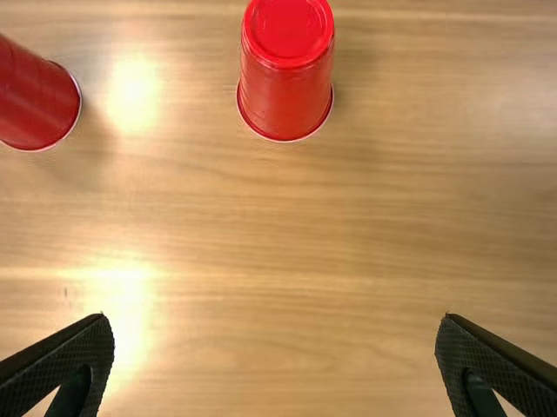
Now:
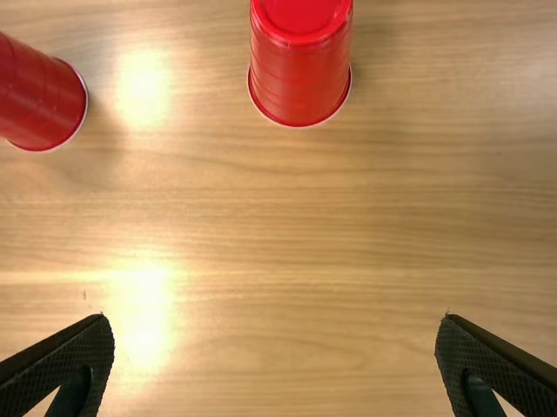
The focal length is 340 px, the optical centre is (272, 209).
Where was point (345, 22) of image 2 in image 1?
[327, 48]
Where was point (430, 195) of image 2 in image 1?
[400, 210]
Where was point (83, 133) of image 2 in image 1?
[74, 135]
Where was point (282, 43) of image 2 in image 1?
[269, 65]
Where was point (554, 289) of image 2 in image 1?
[508, 301]
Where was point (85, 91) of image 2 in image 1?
[79, 95]
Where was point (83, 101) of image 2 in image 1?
[76, 104]
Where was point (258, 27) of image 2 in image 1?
[249, 49]
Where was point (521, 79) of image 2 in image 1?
[485, 109]
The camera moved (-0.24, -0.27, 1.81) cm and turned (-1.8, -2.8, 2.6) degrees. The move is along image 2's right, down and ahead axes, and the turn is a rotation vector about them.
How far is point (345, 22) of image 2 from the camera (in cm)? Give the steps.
Same point in image 1: (327, 48)
Lens distortion: small
Corrected for the turn = (327, 48) rotated by (1.8, 2.8, -2.6) degrees = (337, 30)
Shift in x = 337 - 345 = -8 px, too small to triangulate
Depth by eye: about 20.1 cm
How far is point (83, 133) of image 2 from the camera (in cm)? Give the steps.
Same point in image 1: (74, 135)
Lens distortion: small
Corrected for the turn = (74, 135) rotated by (1.8, 2.8, -2.6) degrees = (91, 134)
Shift in x = 91 - 83 = 8 px, too small to triangulate
Depth by eye: about 32.4 cm
